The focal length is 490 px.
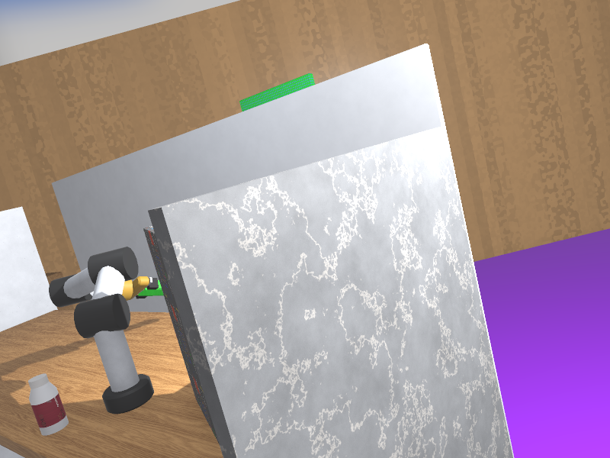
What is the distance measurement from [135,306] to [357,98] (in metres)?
1.305

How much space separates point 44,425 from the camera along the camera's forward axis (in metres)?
0.856

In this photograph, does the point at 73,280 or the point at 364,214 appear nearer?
the point at 364,214

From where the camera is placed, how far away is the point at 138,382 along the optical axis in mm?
897

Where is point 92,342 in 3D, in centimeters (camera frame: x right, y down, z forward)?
(-60.3, 32.1, 138.3)

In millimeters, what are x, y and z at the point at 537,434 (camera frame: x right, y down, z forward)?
(872, 772, 1830)

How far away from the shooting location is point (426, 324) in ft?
2.344

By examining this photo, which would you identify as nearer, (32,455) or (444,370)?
(444,370)

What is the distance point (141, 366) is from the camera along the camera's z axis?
108.7cm

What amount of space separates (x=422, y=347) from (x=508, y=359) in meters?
1.969

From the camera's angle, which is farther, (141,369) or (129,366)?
(141,369)

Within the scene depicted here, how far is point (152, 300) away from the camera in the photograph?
1.845m

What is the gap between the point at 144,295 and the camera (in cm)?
127.2

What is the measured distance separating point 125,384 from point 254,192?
22.95 inches

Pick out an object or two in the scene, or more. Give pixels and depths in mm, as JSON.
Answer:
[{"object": "bottle", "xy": [46, 405], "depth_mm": 854}]

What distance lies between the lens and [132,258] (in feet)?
3.221

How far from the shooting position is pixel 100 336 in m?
0.863

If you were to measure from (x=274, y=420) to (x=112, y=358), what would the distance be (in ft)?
1.694
